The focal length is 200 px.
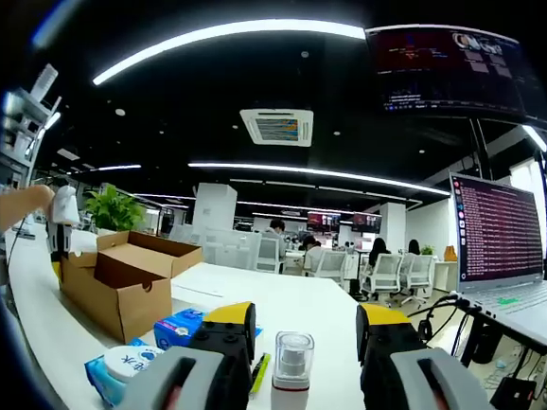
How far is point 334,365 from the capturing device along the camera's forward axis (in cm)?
22.8

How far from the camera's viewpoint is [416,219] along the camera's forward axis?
4.498 metres

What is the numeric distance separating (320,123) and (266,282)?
2.521 m

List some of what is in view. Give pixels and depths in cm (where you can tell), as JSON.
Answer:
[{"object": "white table", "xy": [291, 307], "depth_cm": 54.5}, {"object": "green plant", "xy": [114, 211]}, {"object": "dark cable", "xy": [426, 330]}, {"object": "blue tissue pack", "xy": [181, 329], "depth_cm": 20.3}, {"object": "yellow pen", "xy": [259, 371], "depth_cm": 20.4}, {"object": "small spray bottle", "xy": [289, 383], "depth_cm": 9.5}]

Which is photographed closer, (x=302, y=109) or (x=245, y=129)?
(x=302, y=109)

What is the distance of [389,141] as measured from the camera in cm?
274.2

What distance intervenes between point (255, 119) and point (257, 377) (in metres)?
2.723

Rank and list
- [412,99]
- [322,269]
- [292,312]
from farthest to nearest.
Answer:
[322,269] > [292,312] > [412,99]

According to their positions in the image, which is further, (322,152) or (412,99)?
(322,152)

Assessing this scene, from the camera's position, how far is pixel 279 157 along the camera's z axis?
3865mm

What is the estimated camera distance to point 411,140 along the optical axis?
255.2cm

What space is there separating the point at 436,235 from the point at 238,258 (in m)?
5.030

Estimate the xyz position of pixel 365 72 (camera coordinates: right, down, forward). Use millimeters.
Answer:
(950, -1488, 1668)

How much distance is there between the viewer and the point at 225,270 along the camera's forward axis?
3.537ft

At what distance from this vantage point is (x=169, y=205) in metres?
5.004

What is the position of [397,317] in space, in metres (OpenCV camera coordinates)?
(0.060, 0.056, 0.073)

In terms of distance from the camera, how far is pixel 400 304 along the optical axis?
8.387ft

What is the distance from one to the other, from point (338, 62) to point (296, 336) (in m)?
2.306
